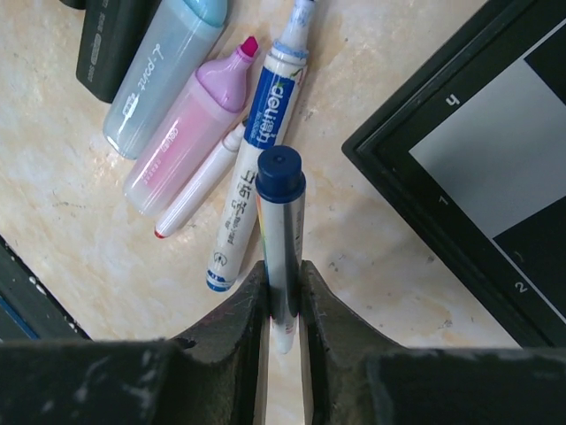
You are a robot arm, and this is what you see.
**Question:** Less than 20 in from the camera: is that where the point at (130, 225) is? Write 1 for yes and 0 for no.
**Answer:** 1

**Question:** Camera-to-point at (526, 209) range, in inches?
**Answer:** 4.1 in

**Question:** Depth reading at the point at (255, 122), in inches?
**Answer:** 5.5 in

**Question:** Estimate the camera's range to the point at (240, 47). I need it in inches.
**Answer:** 5.4 in

**Question:** Guess how far the point at (257, 304) is from the lens. I need it in inches.
**Answer:** 3.9 in

**Question:** Check: the point at (99, 157) nearer than 20 in to camera? Write 1 for yes and 0 for no.
**Answer:** 1

